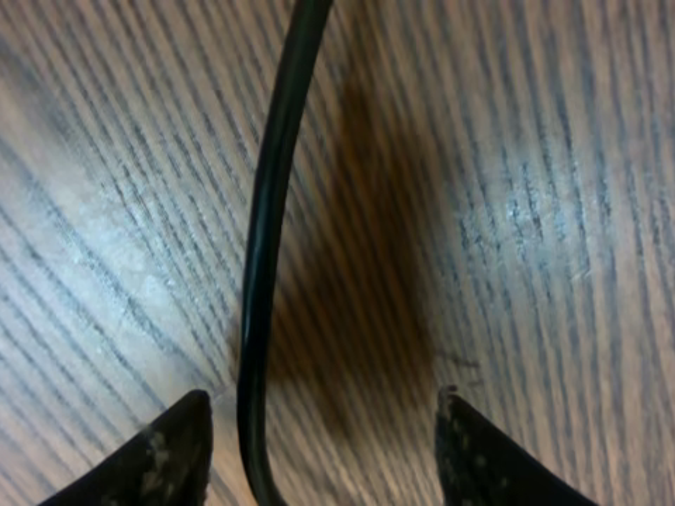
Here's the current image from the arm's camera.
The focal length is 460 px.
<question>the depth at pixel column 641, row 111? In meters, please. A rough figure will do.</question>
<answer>0.08</answer>
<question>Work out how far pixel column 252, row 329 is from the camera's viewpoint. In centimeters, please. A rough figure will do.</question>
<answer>10</answer>
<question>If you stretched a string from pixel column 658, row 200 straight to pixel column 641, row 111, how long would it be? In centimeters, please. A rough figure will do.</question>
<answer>2</answer>
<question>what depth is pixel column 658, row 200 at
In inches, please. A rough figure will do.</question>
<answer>3</answer>
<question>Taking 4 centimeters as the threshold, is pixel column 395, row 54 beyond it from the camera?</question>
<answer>yes</answer>
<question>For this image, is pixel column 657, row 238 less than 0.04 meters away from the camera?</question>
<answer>no</answer>
